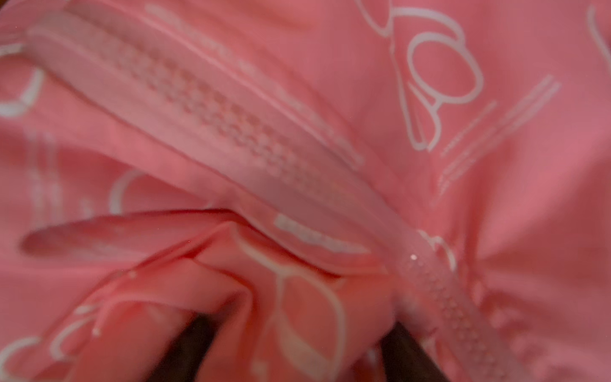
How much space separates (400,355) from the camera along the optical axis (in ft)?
0.266

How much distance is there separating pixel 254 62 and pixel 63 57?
0.042 metres

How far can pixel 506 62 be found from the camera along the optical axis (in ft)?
0.264

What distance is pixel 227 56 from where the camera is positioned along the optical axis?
6.5cm

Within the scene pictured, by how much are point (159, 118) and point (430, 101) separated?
7.7 cm

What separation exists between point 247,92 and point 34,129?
0.050 meters

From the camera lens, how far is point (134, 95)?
64 millimetres

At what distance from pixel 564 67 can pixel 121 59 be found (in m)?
0.115

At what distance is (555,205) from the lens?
8.1cm

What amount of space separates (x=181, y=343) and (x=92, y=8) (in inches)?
3.18

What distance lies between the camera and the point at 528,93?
0.080m

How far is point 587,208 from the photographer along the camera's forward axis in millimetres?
79

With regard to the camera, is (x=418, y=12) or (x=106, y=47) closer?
(x=106, y=47)

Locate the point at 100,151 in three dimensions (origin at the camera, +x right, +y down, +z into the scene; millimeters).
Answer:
(-50, -9, 68)

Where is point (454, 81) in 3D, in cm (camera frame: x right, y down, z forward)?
(4.5, -3.1, 8.5)

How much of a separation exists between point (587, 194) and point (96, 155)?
0.128m

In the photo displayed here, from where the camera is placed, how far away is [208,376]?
7.0 centimetres

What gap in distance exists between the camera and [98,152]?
6.8 cm

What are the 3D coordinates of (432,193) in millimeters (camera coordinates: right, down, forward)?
(42, 1, 95)

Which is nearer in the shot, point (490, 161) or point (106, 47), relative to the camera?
point (106, 47)
